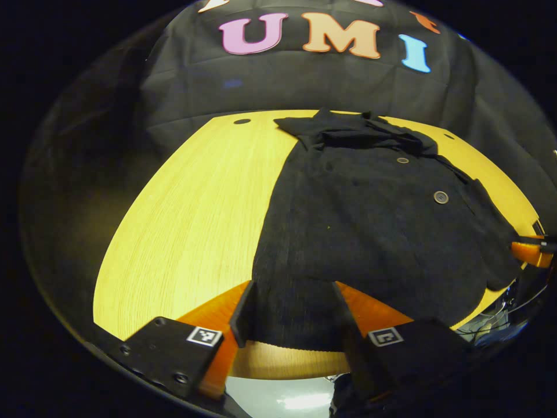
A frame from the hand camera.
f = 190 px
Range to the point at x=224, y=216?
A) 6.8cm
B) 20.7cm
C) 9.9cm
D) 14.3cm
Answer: B)
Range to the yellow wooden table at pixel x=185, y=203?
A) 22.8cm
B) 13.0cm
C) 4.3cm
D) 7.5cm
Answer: A)
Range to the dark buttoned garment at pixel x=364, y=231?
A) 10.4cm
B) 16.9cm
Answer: B)
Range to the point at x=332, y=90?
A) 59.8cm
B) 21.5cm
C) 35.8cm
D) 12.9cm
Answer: A)
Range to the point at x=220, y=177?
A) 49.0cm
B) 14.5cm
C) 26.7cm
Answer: C)
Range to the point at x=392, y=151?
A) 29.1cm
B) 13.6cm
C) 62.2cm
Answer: A)
